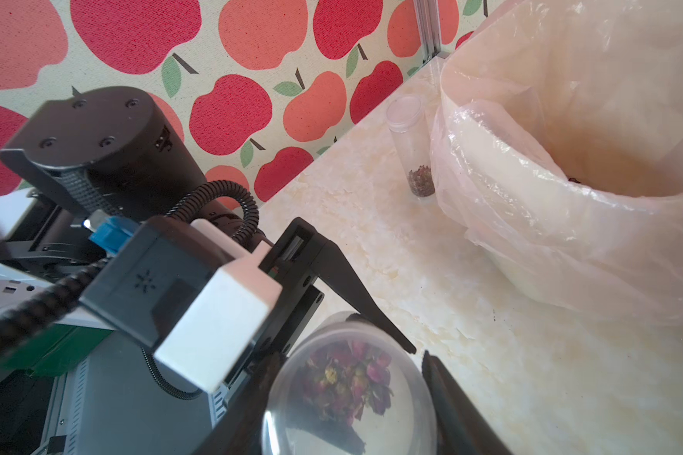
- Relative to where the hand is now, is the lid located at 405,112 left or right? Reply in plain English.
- For alignment with the lid located at 405,112, the direction of travel is right.
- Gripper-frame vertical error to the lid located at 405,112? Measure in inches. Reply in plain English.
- The up/down move of the end effector in its own frame that lines it up with the lid located at 405,112 is 2.2 in up.
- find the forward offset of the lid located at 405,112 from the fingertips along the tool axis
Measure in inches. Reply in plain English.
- The gripper's remaining advance to be level with the lid located at 405,112 is 13.2 in.
